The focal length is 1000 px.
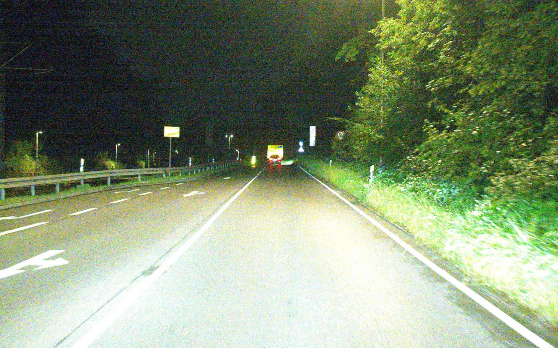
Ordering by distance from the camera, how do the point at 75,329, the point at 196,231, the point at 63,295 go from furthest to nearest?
the point at 196,231 → the point at 63,295 → the point at 75,329

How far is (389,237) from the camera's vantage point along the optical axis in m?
17.5

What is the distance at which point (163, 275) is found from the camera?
1220 centimetres

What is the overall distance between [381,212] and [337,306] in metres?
14.6

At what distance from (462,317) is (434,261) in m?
4.72

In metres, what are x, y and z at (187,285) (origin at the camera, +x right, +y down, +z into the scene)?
(-1.02, 1.30, 11.27)

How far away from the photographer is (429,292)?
35.4 ft

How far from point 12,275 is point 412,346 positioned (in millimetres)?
5954

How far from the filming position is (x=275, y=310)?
9.52 meters

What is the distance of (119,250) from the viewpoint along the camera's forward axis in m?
15.2

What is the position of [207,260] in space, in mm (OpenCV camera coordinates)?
(-970, 1244, 13786)

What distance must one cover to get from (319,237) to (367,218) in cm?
505

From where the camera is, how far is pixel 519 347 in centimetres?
780

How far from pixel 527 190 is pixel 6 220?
13.7 meters

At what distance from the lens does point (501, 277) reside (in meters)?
11.5

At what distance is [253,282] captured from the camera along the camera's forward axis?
1164 cm

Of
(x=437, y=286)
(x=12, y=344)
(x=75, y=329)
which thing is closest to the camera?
(x=12, y=344)

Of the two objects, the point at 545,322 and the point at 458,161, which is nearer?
the point at 545,322

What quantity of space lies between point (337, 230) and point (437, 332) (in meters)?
10.7

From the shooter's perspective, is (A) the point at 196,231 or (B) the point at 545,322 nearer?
(B) the point at 545,322

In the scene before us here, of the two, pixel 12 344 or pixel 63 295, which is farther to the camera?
pixel 63 295

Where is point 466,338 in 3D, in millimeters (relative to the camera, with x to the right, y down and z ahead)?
(1530, 1355, 8069)

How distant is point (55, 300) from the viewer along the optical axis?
32.6 ft
